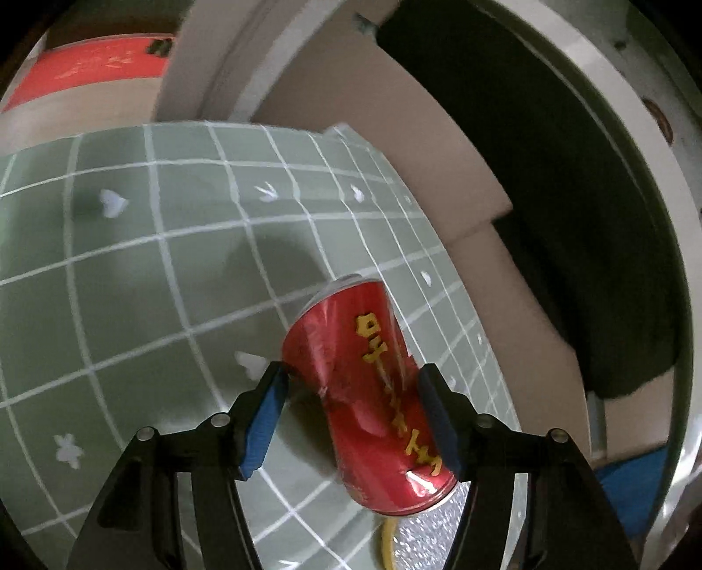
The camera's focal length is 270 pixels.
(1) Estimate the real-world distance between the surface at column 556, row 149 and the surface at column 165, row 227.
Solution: 34.0 cm
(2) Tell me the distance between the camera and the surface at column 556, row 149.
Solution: 19.3 cm
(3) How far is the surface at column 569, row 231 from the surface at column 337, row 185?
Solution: 24.5 cm
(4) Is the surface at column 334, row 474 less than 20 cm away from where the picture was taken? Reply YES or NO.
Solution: YES
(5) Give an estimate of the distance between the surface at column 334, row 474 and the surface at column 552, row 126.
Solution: 35.7 cm
